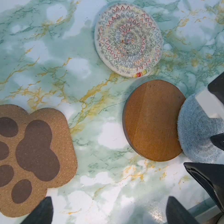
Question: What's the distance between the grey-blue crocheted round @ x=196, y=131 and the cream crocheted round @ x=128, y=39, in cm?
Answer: Approximately 16.3 centimetres.

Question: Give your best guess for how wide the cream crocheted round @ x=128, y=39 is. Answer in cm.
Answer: Approximately 10.9 centimetres.

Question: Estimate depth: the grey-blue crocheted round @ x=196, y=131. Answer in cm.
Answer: Approximately 23.0 centimetres.

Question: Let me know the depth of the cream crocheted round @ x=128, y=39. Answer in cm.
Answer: Approximately 22.8 centimetres.

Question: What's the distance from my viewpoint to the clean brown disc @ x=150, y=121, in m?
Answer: Approximately 0.219 metres.

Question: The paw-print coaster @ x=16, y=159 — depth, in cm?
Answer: Approximately 17.9 centimetres.

